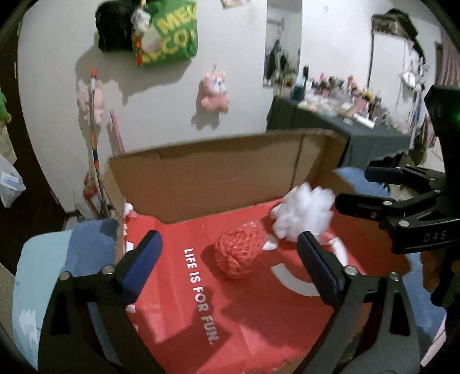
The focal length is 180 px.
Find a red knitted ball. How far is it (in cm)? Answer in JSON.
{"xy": [240, 249], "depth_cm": 19.7}
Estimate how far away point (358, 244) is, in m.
0.226
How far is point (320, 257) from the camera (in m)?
0.078
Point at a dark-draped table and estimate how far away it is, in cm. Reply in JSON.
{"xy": [345, 124], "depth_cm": 72.5}
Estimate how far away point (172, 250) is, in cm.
24.0
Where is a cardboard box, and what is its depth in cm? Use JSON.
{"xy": [218, 178], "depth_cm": 25.6}
